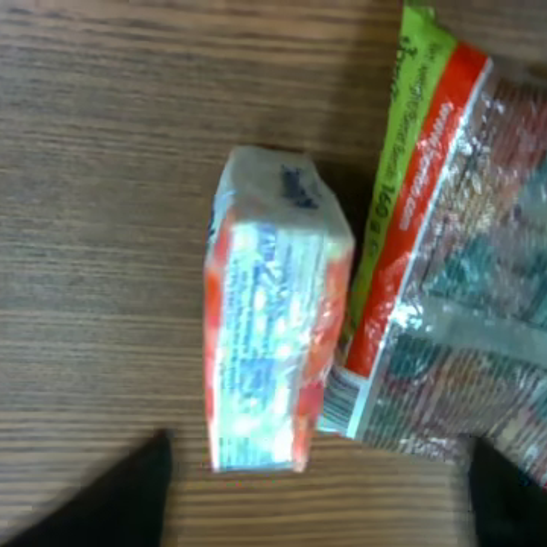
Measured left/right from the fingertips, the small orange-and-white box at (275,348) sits one centimetre to the left.
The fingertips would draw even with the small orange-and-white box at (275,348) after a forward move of two centimetres.
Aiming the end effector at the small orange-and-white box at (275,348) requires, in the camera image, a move up.
